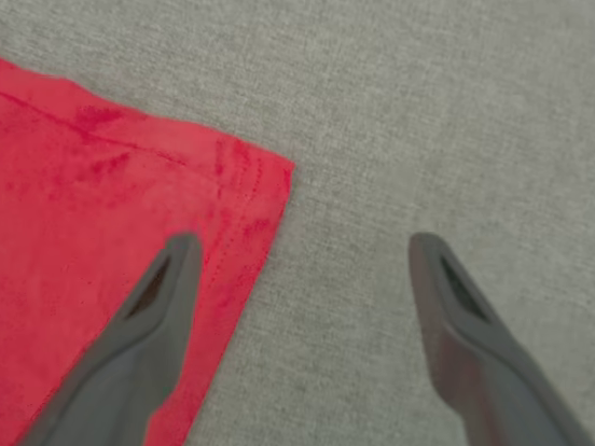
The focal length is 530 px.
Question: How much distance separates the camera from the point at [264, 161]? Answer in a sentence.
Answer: The camera is 17.5 centimeters from the point at [264, 161].

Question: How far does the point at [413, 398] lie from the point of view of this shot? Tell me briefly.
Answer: Roughly 17.5 centimeters.

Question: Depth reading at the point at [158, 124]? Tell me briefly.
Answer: 17.2 centimeters or so.

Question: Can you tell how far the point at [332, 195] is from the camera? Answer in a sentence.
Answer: I'd estimate 17.9 centimeters.

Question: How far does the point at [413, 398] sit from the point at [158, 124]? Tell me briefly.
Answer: Somewhere around 12.4 centimeters.

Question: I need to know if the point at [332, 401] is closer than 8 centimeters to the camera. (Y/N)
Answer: N

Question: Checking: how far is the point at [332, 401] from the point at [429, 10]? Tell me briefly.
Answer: Straight line: 14.6 centimeters.

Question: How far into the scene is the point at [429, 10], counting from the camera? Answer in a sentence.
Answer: The point at [429, 10] sits about 19.6 centimeters away.

